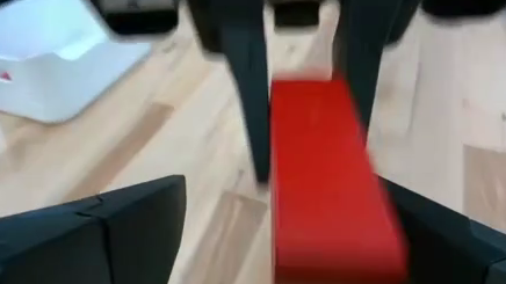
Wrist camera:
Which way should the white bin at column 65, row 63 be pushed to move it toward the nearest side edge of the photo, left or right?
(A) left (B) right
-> (A)
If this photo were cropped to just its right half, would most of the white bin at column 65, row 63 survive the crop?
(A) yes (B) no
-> (B)
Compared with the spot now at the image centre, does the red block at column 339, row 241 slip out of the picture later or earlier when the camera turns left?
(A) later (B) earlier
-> (B)
